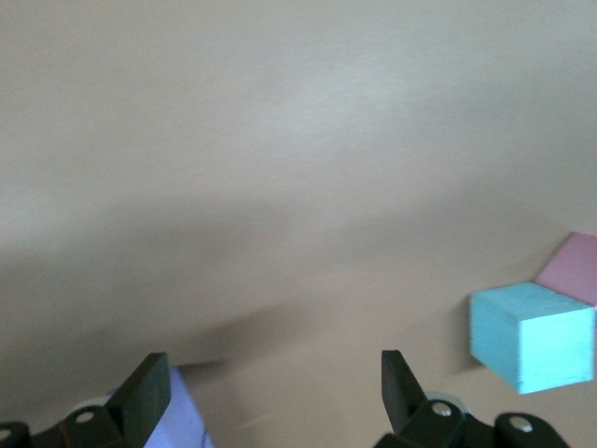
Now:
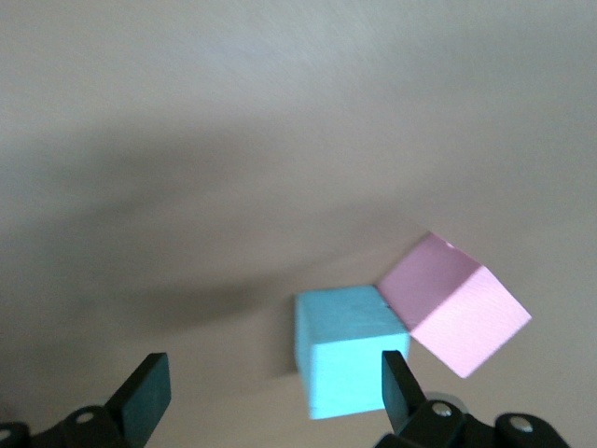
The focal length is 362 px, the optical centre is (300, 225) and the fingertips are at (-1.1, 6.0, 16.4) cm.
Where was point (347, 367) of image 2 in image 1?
[546, 341]
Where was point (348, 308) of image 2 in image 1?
[524, 297]
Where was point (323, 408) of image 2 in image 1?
[529, 382]
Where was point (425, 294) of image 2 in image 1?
[596, 276]
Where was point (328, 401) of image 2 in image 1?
[533, 375]
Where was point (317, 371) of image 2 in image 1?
[522, 346]
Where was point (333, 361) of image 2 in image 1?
[535, 336]
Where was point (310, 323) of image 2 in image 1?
[499, 309]
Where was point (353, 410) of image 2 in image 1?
[554, 383]
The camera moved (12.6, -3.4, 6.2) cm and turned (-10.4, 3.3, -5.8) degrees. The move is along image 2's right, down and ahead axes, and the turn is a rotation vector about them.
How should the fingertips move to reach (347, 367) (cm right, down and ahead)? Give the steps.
Same point in image 1: (546, 341)
Lens distortion: small
With the camera's turn undone = (546, 341) rotated by (10.4, -3.3, 5.8) degrees = (498, 290)
Shift in x = 498 - 347 = 151 px
Pixels from centre = 498 - 300 = 198 px
Depth = (focal length * move right - pixels from centre * move ahead) / shift = (362 * 12.6 - 198 * 6.2) / 151 = (4561.2 - 1227.6) / 151 = 3333.6 / 151 = 22.1 cm
Right of the camera = (x - centre x) * depth / focal length = (347 - 300) * 22.1 / 362 = 2.9 cm
Down from the camera = (y - centre y) * depth / focal length = (367 - 225) * 22.1 / 362 = 8.7 cm
From the fingertips = (right, down, depth) - fingertips = (2.9, 8.7, 22.1) - (-1.1, 6.0, 16.4) = (4.0, 2.7, 5.7) cm
Between the fingers? no
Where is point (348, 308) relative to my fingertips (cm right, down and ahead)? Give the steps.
Same point in image 1: (524, 297)
Lens distortion: small
With the camera's turn undone = (524, 297) rotated by (10.4, -3.3, 5.8) degrees = (487, 249)
Shift in x = 487 - 348 = 139 px
Pixels from centre = 487 - 300 = 187 px
Depth = (focal length * move right - pixels from centre * move ahead) / shift = (362 * 12.6 - 187 * 6.2) / 139 = (4561.2 - 1159.4) / 139 = 3401.8 / 139 = 24.5 cm
Right of the camera = (x - centre x) * depth / focal length = (348 - 300) * 24.5 / 362 = 3.2 cm
Down from the camera = (y - centre y) * depth / focal length = (308 - 225) * 24.5 / 362 = 5.6 cm
From the fingertips = (right, down, depth) - fingertips = (3.2, 5.6, 24.5) - (-1.1, 6.0, 16.4) = (4.3, -0.4, 8.1) cm
Between the fingers? no
